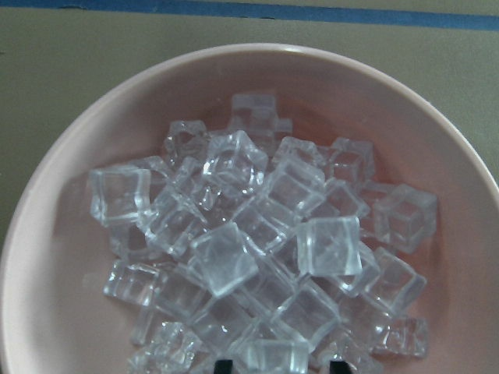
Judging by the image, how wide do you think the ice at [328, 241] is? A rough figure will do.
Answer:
24 millimeters
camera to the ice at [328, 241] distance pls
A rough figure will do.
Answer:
146 millimeters
